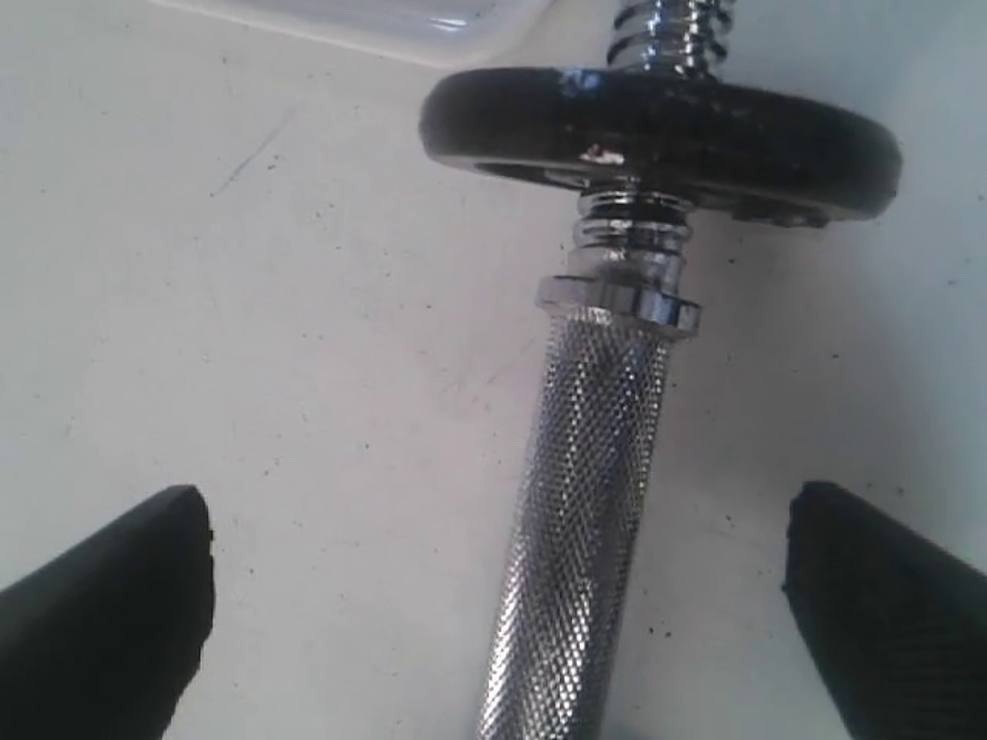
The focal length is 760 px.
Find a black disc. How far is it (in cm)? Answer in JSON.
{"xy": [759, 154], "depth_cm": 11.1}
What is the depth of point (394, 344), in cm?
21.8
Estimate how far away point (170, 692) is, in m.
0.106
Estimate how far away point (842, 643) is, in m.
0.104
